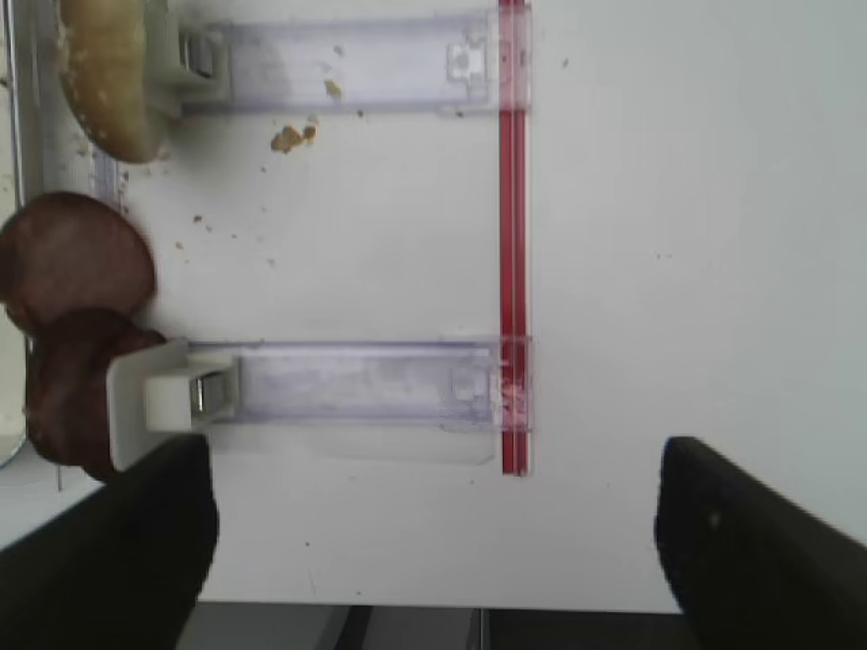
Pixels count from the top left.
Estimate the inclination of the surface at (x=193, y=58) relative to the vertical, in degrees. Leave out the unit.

3

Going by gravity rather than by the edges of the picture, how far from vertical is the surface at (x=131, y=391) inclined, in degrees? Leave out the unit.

3

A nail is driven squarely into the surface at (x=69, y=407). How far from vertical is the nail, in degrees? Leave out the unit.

10

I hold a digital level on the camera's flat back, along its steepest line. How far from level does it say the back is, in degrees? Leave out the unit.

7

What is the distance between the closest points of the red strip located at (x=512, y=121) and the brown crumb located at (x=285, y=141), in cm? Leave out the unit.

7.8

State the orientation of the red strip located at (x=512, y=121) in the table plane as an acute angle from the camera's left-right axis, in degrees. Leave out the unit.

89

